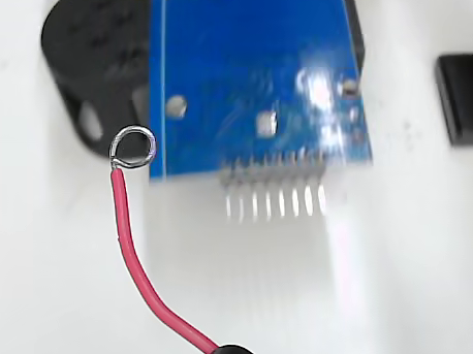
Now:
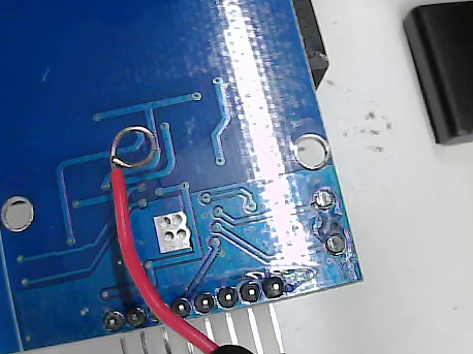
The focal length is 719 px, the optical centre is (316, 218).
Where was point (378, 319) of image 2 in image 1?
[403, 251]
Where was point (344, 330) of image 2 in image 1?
[378, 256]
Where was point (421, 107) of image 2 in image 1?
[443, 123]
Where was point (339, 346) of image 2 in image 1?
[374, 266]
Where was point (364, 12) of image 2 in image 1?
[407, 63]
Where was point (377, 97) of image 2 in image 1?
[412, 114]
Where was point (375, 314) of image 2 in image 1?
[401, 248]
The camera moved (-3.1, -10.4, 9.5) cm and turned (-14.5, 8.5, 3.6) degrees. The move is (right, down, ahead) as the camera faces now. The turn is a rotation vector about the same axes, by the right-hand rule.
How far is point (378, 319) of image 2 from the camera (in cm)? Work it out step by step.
In image 1: (403, 251)
Lens distortion: small
Corrected for the turn = (403, 251) rotated by (14.5, -8.5, -3.6) degrees = (292, 65)
Disparity in y = 65 - 319 = -254 px
Pixels from centre = 65 - 218 = -153 px
Depth = (focal length × move down - pixels from centre × move ahead) / disparity = (719 × (-10.4) - (-153) × 9.5) / (-254) = (-7477.6 - (-1453.5)) / (-254) = -6024.1 / (-254) = 23.7 cm
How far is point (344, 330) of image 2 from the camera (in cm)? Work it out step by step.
In image 1: (378, 256)
Lens distortion: small
Corrected for the turn = (378, 256) rotated by (14.5, -8.5, -3.6) degrees = (267, 71)
Disparity in y = 71 - 330 = -259 px
Pixels from centre = 71 - 218 = -147 px
Depth = (focal length × move down - pixels from centre × move ahead) / disparity = (719 × (-10.4) - (-147) × 9.5) / (-259) = (-7477.6 - (-1396.5)) / (-259) = -6081.1 / (-259) = 23.5 cm
